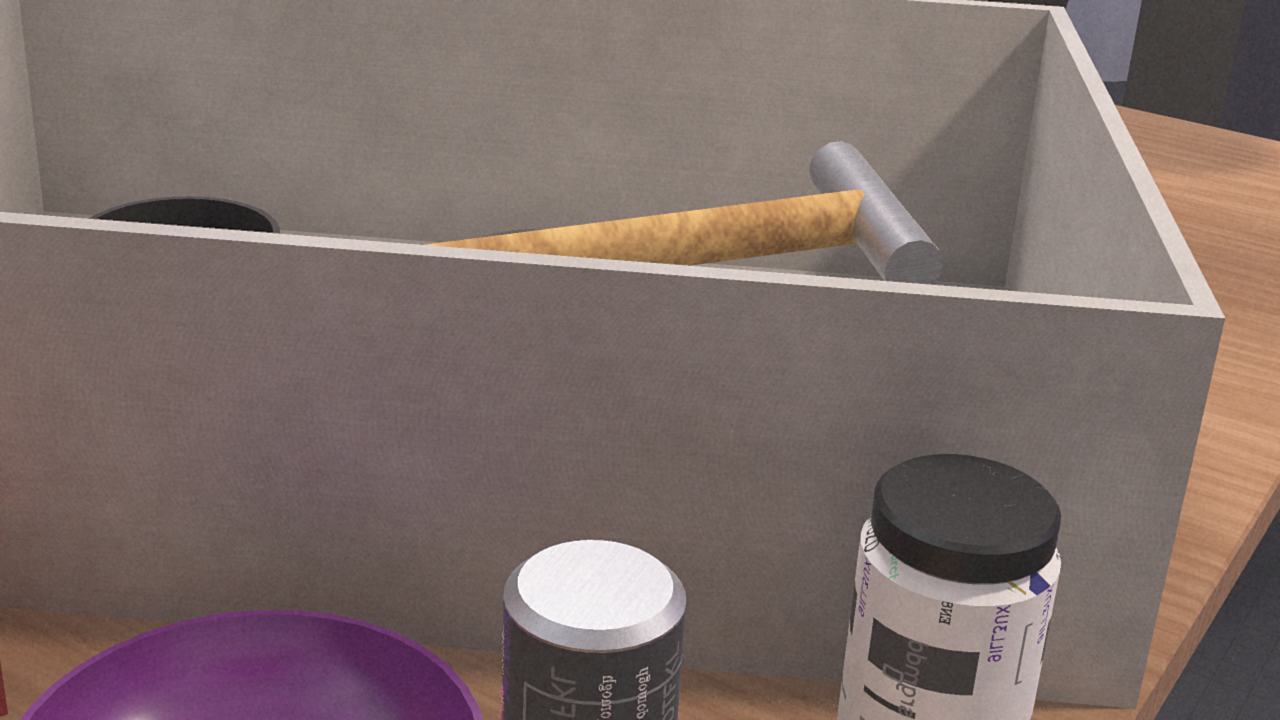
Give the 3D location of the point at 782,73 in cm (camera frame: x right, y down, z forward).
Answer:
(8.1, -16.2, 97.1)

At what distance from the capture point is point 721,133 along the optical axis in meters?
0.990

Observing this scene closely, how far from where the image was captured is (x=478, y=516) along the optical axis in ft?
2.154

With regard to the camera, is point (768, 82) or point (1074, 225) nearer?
point (1074, 225)

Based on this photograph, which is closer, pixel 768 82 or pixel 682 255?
pixel 682 255

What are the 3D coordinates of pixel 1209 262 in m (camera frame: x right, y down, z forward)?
(0.356, -0.061, 1.075)

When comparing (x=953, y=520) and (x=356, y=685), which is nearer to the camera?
(x=953, y=520)

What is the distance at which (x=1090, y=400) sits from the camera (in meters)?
0.614

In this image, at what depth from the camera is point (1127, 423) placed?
617mm

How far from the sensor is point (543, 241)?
0.757 meters

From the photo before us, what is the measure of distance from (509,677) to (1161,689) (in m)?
0.331

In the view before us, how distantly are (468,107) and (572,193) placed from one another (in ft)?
0.258

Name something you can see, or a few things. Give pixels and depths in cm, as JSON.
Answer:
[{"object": "jar", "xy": [951, 593], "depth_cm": 55.5}]

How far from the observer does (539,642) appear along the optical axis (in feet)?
1.573

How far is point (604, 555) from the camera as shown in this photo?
51.0cm

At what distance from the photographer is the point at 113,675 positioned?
1.998 ft

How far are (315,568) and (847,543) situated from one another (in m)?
0.207

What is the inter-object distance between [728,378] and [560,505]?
8.4cm
